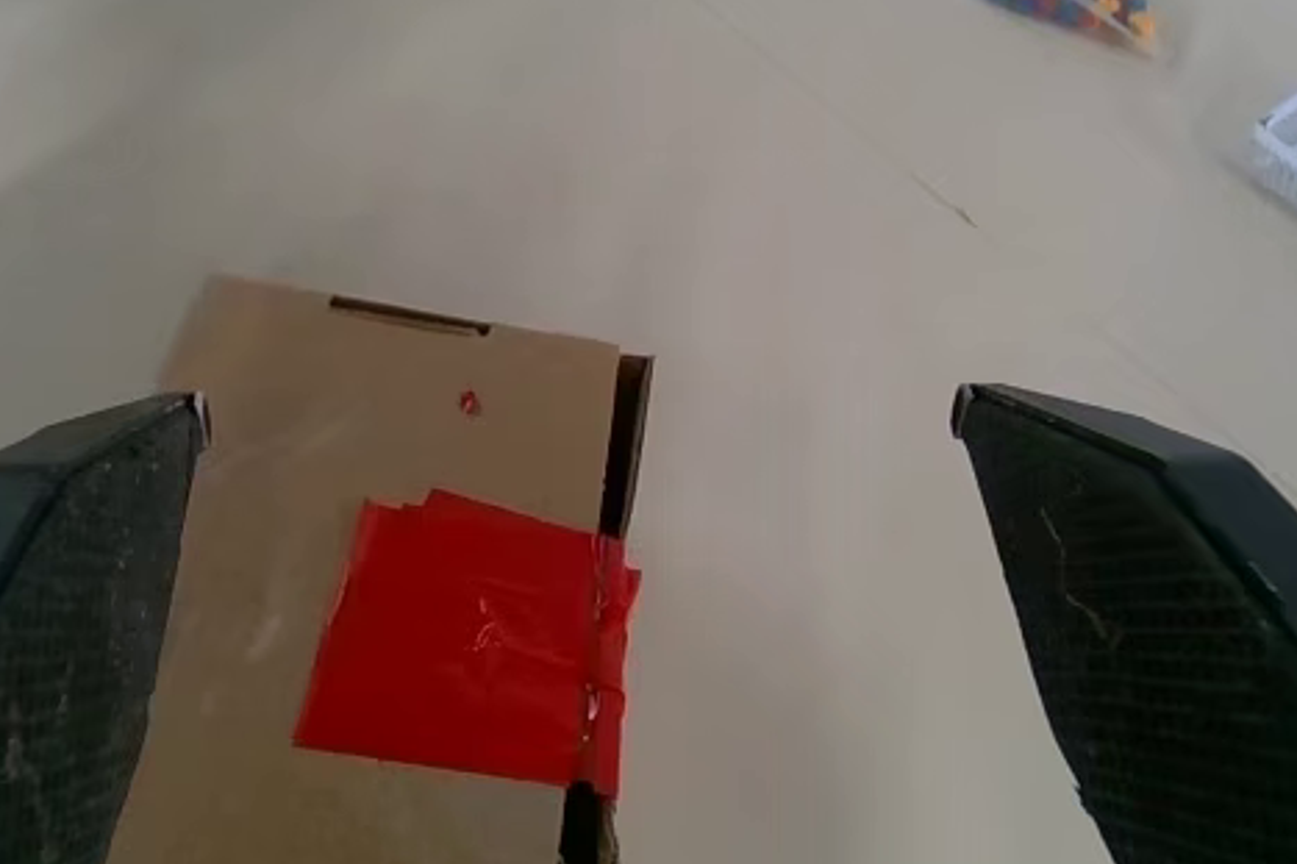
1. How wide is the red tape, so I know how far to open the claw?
5.0 centimeters
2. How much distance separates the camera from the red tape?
18.4 centimeters
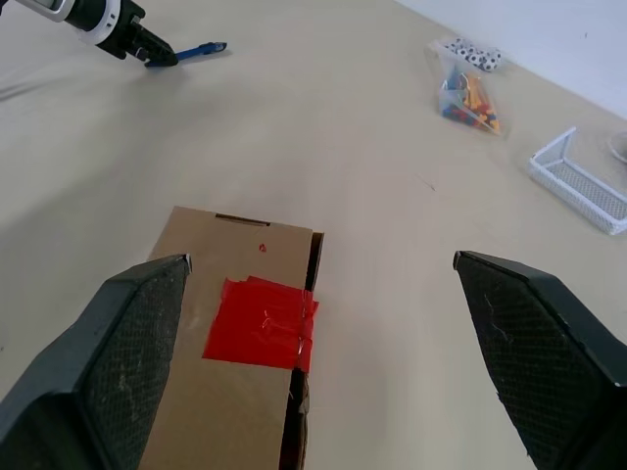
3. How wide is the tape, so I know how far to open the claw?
4.8 centimeters
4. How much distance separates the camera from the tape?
19.5 centimeters
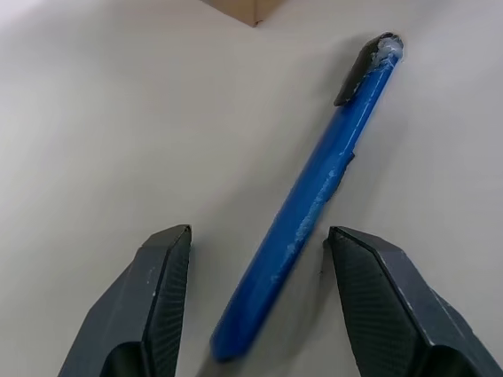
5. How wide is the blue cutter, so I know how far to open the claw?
1.1 centimeters
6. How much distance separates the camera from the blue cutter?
10.3 centimeters
